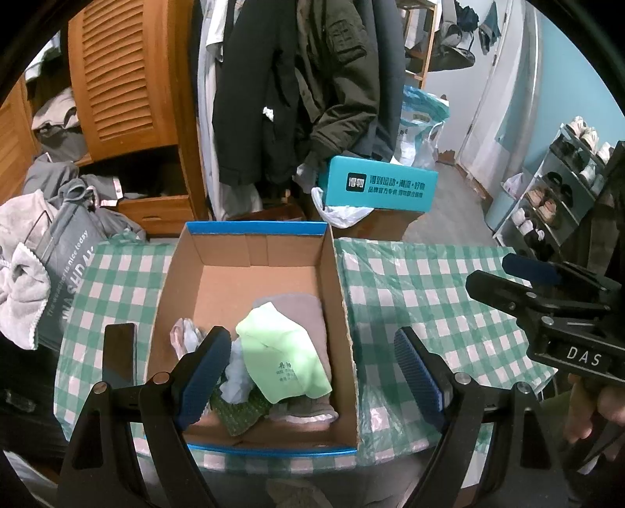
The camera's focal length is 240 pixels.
Query: What's the depth to the point at <416, 246>? (Unit: centimeters)
Result: 48.6
Query: Which is further off, the point at <416, 315> or the point at <173, 201>?
Result: point at <173, 201>
Query: how far away is the point at <497, 205> from the camera in this shot
(Unit: centimeters)
Result: 113.3
Query: nearer the camera? the point at <204, 265> or the point at <243, 133>
Result: point at <204, 265>
Query: What depth does the camera see the point at <396, 103> at? (Unit: centimeters)
Result: 47.2
